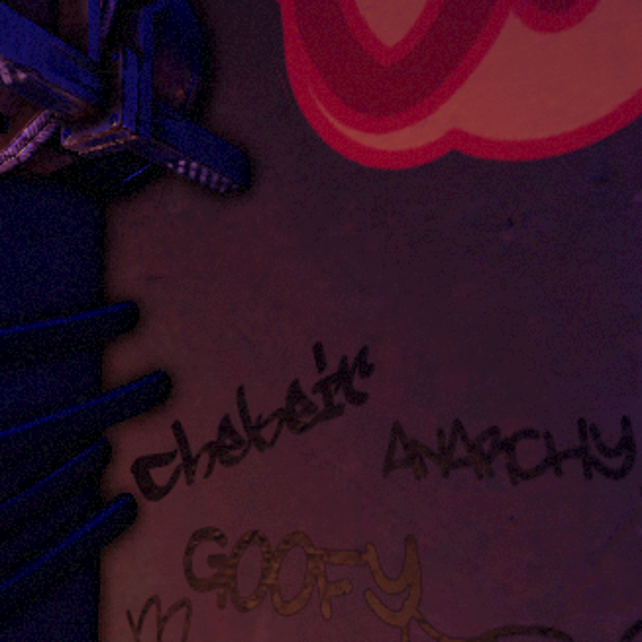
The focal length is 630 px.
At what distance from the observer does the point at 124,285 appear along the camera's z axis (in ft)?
13.0

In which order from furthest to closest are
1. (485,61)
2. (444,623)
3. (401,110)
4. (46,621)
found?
(46,621) → (401,110) → (485,61) → (444,623)

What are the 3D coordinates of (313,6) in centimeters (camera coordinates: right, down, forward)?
(-1, -169, 352)

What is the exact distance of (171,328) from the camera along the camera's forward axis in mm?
3721

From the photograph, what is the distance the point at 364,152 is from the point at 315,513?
1.83m

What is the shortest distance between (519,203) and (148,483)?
252cm

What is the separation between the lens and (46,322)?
11.1ft

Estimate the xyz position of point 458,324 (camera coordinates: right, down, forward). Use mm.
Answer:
(650, 23, 2852)

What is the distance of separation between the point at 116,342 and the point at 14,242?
757 millimetres

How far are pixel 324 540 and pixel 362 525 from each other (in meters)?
0.22

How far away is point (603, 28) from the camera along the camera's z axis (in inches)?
106

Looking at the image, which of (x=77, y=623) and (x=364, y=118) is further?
(x=77, y=623)

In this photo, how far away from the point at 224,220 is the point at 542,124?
1777 mm

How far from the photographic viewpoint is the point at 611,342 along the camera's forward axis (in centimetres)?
250

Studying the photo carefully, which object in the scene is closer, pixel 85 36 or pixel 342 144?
pixel 85 36

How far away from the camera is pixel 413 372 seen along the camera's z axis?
2.93 metres

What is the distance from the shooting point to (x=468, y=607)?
2647mm

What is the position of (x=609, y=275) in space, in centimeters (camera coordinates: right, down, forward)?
(123, -19, 254)

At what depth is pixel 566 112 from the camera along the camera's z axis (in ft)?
8.96

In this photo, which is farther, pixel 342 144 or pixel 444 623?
pixel 342 144

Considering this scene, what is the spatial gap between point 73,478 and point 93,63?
6.97 feet

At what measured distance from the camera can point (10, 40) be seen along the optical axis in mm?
2410

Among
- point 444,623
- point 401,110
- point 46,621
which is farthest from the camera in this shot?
point 46,621
